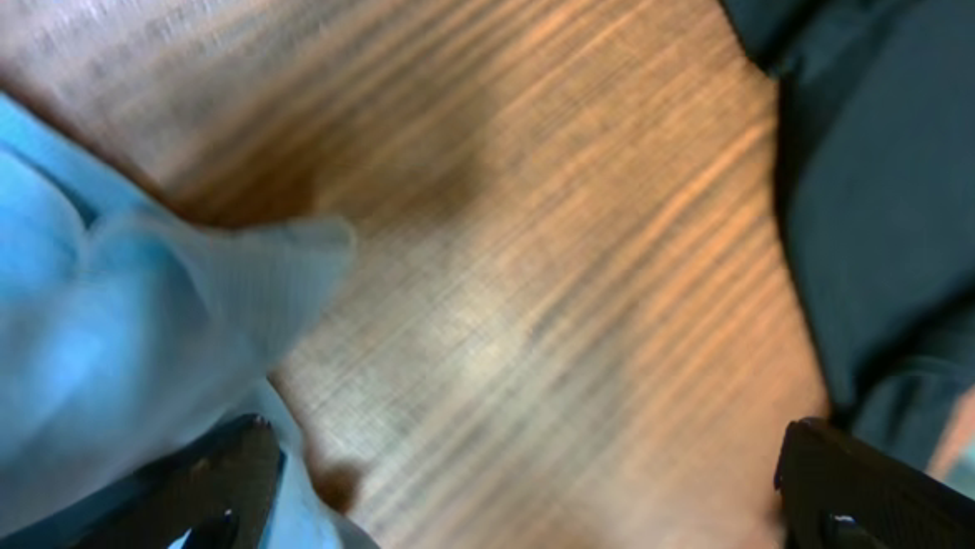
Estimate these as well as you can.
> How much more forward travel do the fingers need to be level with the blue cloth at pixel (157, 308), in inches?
Approximately 0.5 inches
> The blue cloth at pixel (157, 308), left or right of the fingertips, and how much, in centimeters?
6.8 centimeters to the left
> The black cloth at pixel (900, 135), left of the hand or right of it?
Right
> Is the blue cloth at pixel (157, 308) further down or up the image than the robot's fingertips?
Up
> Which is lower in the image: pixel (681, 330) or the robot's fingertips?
The robot's fingertips
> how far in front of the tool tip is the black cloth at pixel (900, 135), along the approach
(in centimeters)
Approximately 12.7 centimeters
